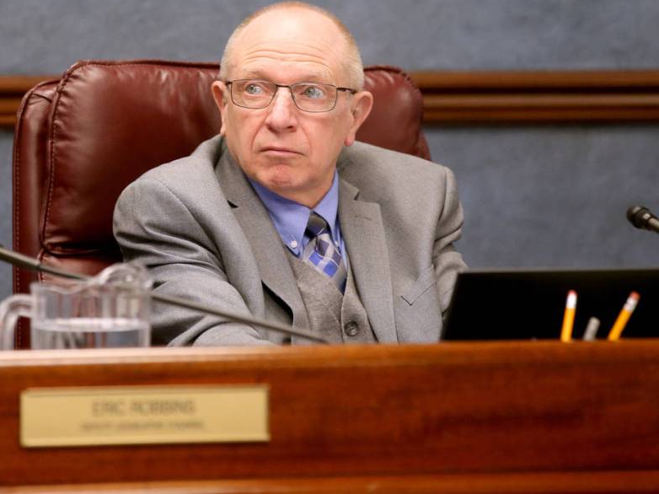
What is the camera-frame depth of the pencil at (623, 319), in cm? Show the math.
Edge pixels: (636, 292), (611, 340)
Real span across the view ≈ 5.7 cm
Span in pixels = √((636 - 611)² + (340 - 292)²) = 54 px
Focal length ≈ 4530 px
Distance from the camera = focal length · real span / span in pixels = 4530 · 5.7 / 54 = 478.2 cm
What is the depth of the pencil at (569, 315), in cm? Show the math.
Edge pixels: (572, 290), (565, 342)
Real span across the view ≈ 5.4 cm
Span in pixels = √((572 - 565)² + (342 - 290)²) = 52 px
Distance from the camera = focal length · real span / span in pixels = 4530 · 5.4 / 52 = 470.4 cm
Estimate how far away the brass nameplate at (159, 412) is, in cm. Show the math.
Edge pixels: (19, 418), (269, 413)
Real span across the view ≈ 23.3 cm
Span in pixels = √((269 - 19)² + (418 - 413)²) = 250 px
Distance from the camera = focal length · real span / span in pixels = 4530 · 23.3 / 250 = 422.2 cm
